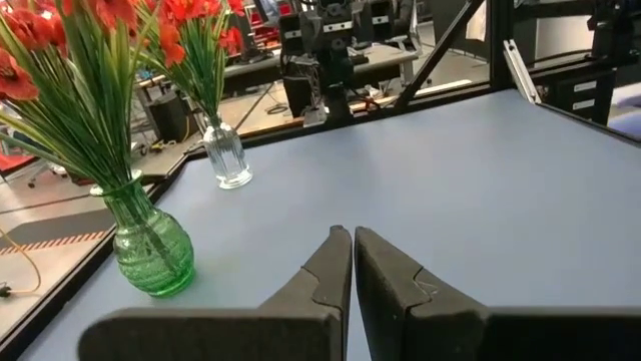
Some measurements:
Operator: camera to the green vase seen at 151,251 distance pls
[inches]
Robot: 12.9 inches
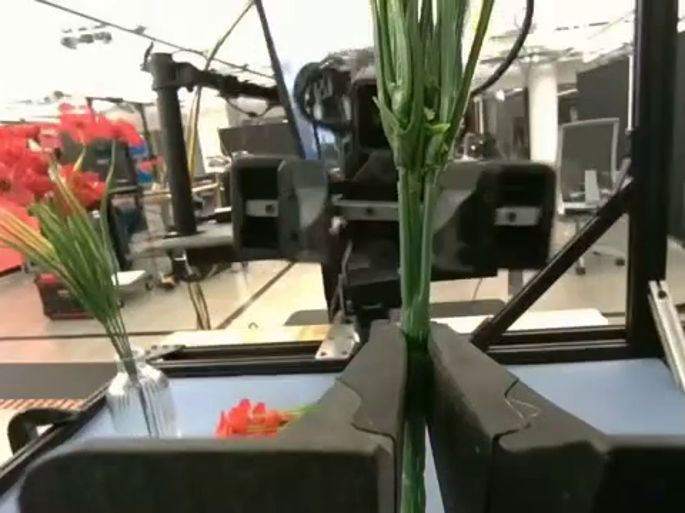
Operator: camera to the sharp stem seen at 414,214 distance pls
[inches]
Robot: 3.9 inches
